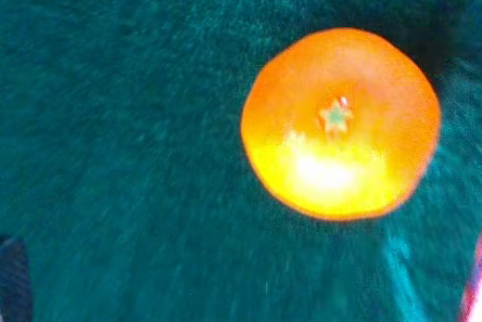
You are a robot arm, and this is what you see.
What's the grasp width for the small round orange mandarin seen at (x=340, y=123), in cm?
7.1 cm
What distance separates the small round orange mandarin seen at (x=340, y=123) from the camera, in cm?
19.8 cm
